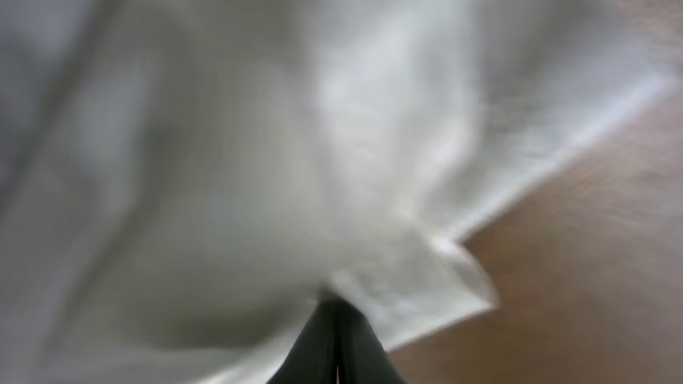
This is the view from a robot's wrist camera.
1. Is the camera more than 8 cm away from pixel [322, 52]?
No.
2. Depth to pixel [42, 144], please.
7.0 cm.
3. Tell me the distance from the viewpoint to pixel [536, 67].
6.3 cm.
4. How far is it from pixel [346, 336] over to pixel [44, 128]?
7.4 cm.
